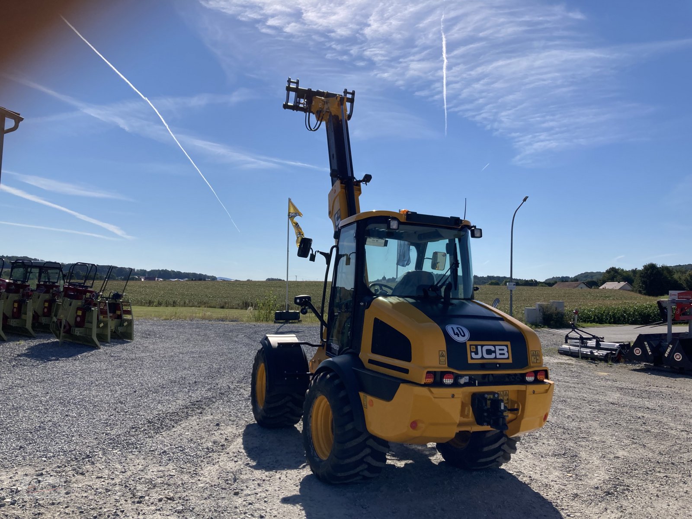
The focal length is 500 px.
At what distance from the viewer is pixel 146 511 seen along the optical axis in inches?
151

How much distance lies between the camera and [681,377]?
1151 cm

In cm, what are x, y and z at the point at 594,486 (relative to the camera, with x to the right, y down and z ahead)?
(235, 214, 467)

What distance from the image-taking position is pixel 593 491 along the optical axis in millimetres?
4570

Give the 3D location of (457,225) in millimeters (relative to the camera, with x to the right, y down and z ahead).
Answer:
(1128, -344, 5016)

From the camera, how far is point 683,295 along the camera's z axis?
40.5 ft

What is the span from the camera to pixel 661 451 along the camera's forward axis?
578 centimetres

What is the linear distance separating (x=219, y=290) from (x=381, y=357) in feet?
179

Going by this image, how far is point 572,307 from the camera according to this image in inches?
1401

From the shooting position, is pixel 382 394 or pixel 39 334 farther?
pixel 39 334

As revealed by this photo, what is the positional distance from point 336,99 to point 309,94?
0.56 metres

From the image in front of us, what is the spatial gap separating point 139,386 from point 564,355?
39.7 feet

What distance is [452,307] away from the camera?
15.1 ft

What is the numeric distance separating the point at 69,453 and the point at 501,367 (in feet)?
14.2

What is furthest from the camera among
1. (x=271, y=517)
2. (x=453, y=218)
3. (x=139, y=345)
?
(x=139, y=345)

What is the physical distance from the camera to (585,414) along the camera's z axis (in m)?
7.52

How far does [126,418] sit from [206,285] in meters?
66.1

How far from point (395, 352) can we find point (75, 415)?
4695 mm

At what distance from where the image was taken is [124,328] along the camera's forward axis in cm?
1438

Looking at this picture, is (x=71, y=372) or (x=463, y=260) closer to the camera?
(x=463, y=260)

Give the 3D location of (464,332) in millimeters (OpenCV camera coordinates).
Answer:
(990, 610, 4145)

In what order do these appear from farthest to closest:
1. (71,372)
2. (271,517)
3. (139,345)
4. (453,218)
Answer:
1. (139,345)
2. (71,372)
3. (453,218)
4. (271,517)
